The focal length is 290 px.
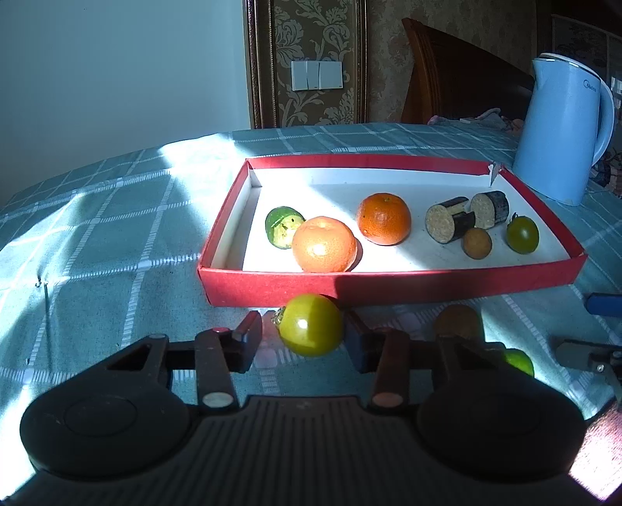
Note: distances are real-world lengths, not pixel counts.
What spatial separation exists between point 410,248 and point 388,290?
0.08 m

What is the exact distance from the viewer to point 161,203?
12.06 inches

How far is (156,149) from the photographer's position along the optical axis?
0.48 m

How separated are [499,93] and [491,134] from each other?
95.4 centimetres

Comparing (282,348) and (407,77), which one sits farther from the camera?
(407,77)

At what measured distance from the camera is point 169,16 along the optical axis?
49.9 centimetres

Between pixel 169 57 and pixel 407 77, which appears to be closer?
pixel 169 57

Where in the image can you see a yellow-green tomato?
(311, 331)

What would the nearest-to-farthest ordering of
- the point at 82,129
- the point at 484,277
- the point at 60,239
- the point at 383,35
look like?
the point at 484,277 → the point at 60,239 → the point at 82,129 → the point at 383,35

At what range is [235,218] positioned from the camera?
0.825 ft

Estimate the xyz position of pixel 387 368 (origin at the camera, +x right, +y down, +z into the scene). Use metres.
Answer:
(0.024, 0.034, 0.074)

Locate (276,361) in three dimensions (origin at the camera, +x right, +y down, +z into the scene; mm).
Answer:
(-15, 64, 151)

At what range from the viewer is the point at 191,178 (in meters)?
0.36

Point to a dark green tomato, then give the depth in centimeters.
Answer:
(523, 234), 20.2 centimeters

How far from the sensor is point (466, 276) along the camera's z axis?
160 millimetres

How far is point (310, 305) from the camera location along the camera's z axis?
14.2 centimetres

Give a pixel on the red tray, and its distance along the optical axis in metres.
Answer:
[389,288], 0.165 metres

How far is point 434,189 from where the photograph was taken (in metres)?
0.31

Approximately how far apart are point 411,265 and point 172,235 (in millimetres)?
208

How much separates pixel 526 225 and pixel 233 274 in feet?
0.80
